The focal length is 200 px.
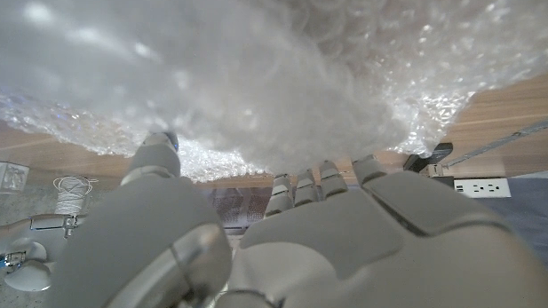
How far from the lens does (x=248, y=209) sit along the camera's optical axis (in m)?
0.76

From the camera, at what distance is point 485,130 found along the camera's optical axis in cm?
20.3

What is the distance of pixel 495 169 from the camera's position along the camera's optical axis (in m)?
0.40

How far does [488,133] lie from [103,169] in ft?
2.10

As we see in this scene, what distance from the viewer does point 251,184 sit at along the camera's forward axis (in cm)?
68.1

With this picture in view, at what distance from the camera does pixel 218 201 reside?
0.85 metres

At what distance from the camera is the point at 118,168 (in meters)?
0.42

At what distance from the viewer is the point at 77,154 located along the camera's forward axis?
0.31 meters

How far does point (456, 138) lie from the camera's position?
0.745ft

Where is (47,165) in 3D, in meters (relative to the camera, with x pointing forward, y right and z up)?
(0.390, -0.449, -0.021)

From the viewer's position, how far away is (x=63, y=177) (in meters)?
0.54

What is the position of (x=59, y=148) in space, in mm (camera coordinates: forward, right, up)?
(280, -304, 7)

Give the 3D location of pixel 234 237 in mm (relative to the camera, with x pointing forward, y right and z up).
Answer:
(744, -152, -292)

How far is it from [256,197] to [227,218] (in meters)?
0.14
